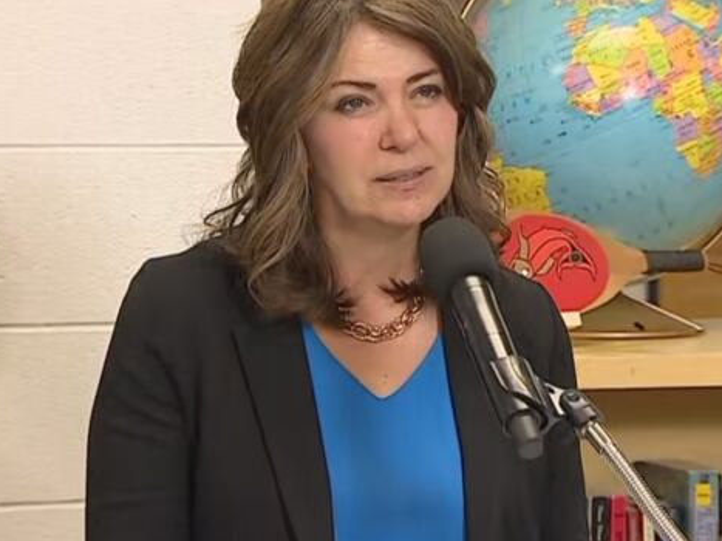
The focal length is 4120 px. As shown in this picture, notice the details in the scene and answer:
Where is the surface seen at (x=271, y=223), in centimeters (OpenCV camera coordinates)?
(-7, -4, 332)

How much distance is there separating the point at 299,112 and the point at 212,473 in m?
0.29

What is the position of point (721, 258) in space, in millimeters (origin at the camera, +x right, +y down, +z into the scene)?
(1001, -32, 11433)

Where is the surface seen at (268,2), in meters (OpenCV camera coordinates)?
(-0.07, -0.22, 3.32)

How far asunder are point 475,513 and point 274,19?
0.42 m

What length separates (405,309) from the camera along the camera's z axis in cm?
340

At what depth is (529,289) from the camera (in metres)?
3.53

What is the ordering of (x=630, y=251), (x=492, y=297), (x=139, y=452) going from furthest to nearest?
(x=630, y=251)
(x=139, y=452)
(x=492, y=297)

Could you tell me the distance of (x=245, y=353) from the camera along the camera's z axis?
3.29 meters

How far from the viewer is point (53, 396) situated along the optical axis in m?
4.43

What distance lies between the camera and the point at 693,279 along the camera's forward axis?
37.2 feet

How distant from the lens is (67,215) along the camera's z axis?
14.5 ft

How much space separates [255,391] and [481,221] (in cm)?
27

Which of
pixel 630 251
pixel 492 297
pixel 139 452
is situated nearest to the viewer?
pixel 492 297

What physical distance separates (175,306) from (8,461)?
3.84 feet

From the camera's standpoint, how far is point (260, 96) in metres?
3.29

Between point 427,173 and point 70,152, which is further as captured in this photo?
point 70,152

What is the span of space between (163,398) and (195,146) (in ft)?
4.35

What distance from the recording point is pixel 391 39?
3.22 meters

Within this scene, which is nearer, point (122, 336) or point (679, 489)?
point (122, 336)

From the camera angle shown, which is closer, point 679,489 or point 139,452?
point 139,452

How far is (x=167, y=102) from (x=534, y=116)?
0.41 meters

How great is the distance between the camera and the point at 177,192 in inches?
177
